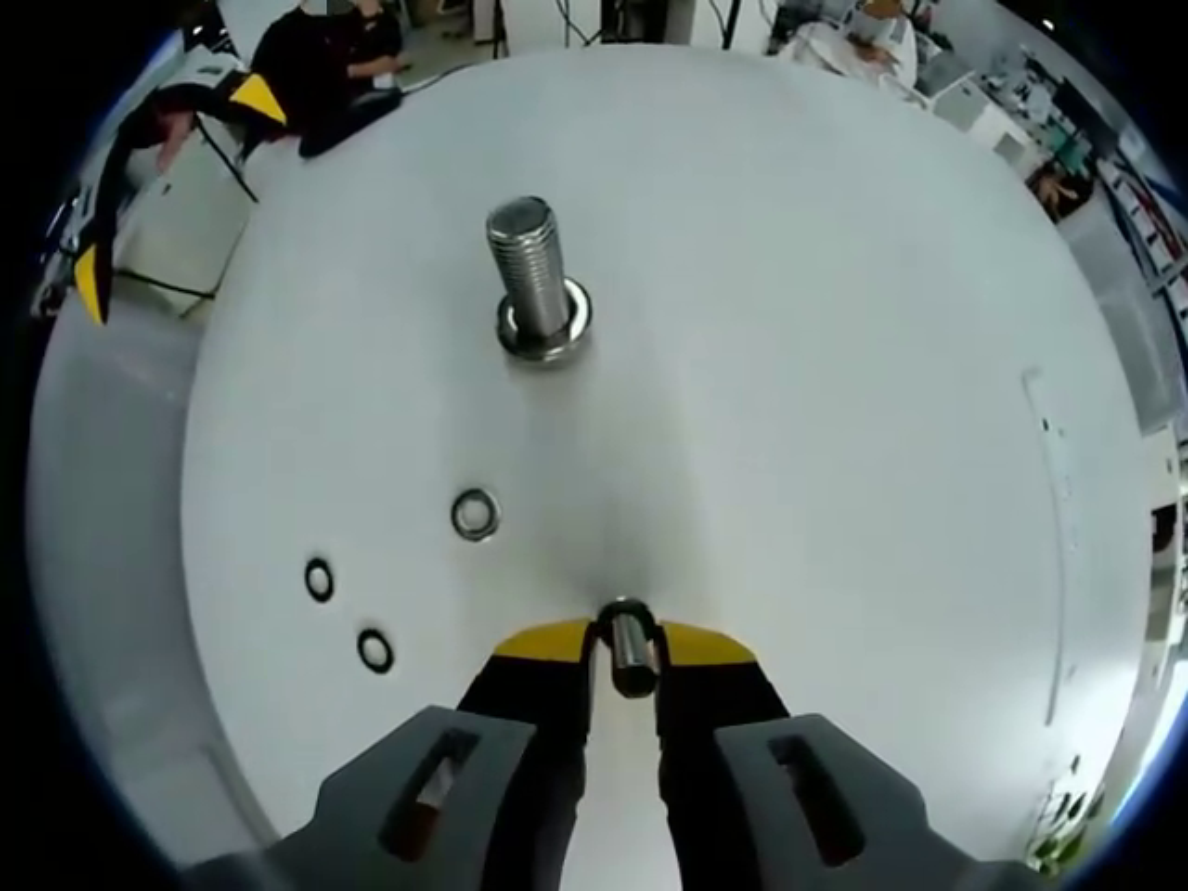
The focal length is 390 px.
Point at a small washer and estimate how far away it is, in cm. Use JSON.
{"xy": [476, 515], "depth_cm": 13.9}
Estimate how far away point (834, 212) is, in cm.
17.9
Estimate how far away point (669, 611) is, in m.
0.131
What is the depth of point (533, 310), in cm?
12.0
